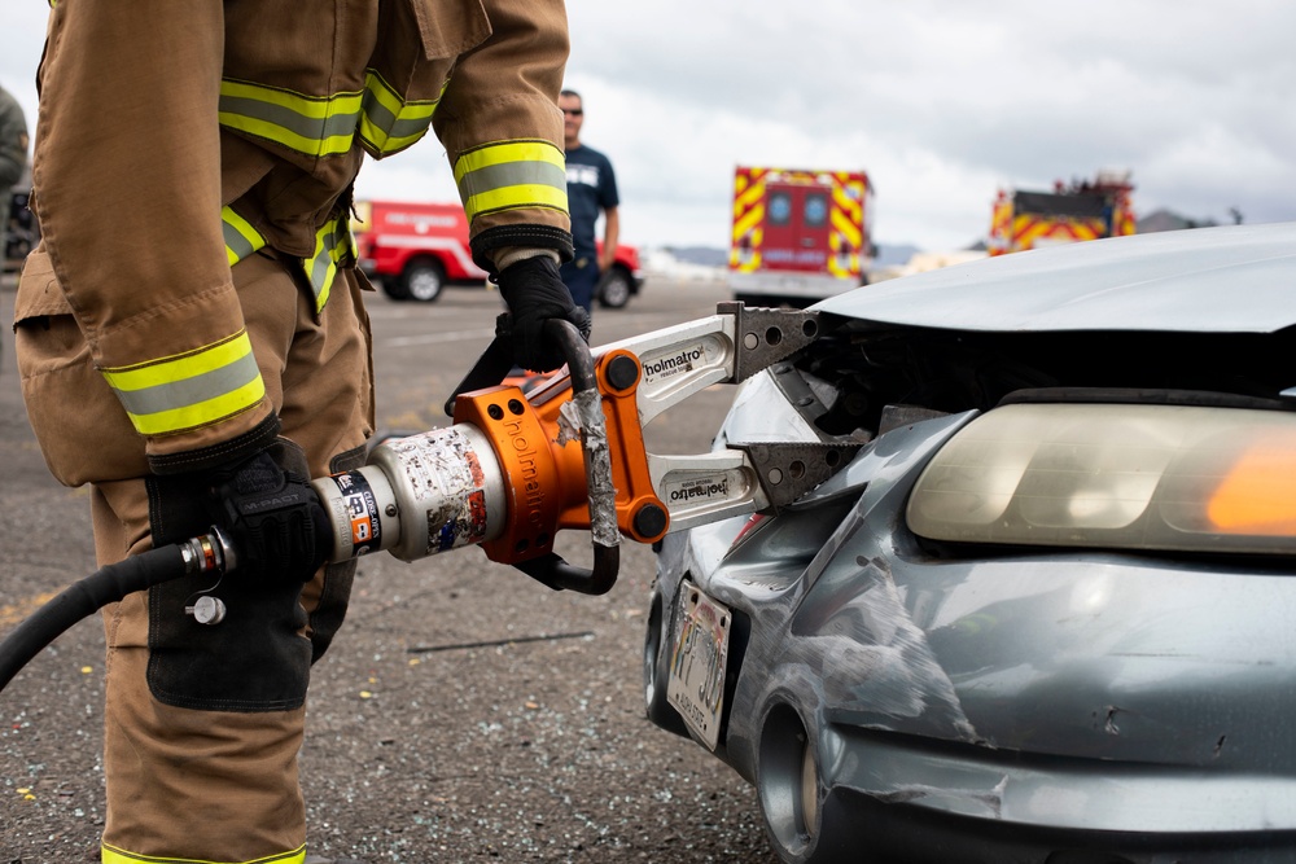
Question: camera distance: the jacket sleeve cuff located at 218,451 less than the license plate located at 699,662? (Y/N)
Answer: Y.

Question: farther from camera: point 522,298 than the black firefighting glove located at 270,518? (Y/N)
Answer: Y.

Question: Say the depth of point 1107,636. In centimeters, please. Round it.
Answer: Approximately 194cm.

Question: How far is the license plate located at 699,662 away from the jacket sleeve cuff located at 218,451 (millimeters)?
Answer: Approximately 708mm.

